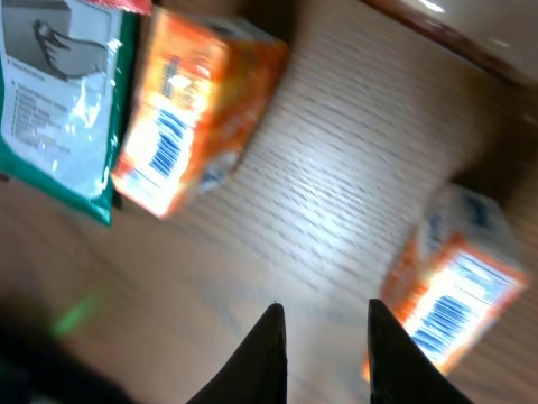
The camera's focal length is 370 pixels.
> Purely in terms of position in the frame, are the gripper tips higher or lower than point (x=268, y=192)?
lower
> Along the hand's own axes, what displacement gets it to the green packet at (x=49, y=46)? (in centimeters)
12.7 centimeters to the left, then 6.7 centimeters up, then 11.1 centimeters forward
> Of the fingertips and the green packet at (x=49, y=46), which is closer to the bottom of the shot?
the fingertips
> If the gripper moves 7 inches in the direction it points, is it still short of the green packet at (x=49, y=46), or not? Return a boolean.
false
